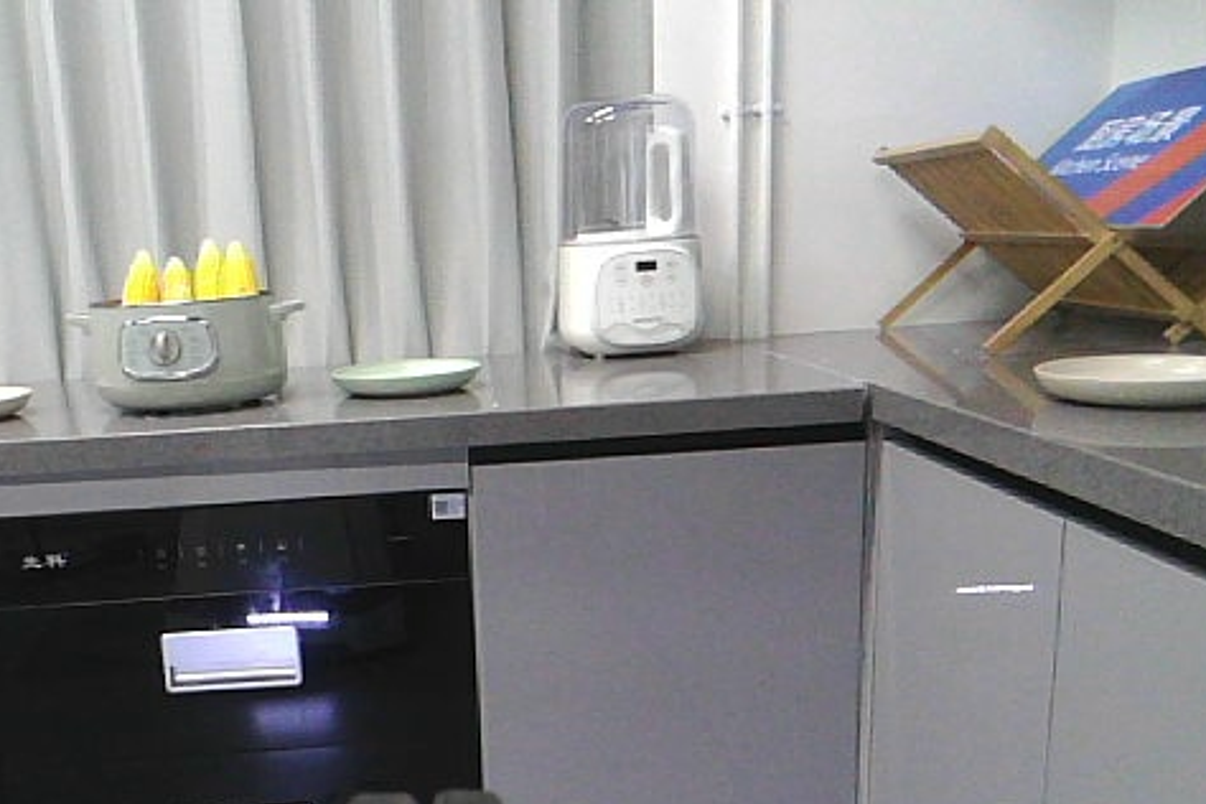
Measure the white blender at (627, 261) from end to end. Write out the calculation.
Physical size: about 36.0 cm
Edge pixels: (621, 101), (631, 353)
Size in the image = sqrt((631 - 621)^2 + (353 - 101)^2) = 252 px
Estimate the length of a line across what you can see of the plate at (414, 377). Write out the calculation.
Physical size: about 17.3 cm
Edge pixels: (334, 377), (471, 377)
Size in the image = 471 - 334 = 137 px
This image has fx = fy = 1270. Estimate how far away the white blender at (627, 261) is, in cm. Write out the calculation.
Distance from the camera = focal length * physical size / size in the image = 1270 * 36.0 / 252 = 181.4 cm
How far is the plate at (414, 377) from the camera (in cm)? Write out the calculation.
Distance from the camera = focal length * physical size / size in the image = 1270 * 17.3 / 137 = 160.4 cm
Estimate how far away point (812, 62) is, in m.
1.915
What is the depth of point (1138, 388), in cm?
114.6
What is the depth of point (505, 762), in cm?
154.6
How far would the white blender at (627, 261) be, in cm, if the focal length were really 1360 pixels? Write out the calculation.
Distance from the camera = focal length * physical size / size in the image = 1360 * 36.0 / 252 = 194.3 cm
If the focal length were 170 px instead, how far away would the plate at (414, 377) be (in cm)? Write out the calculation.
Distance from the camera = focal length * physical size / size in the image = 170 * 17.3 / 137 = 21.5 cm
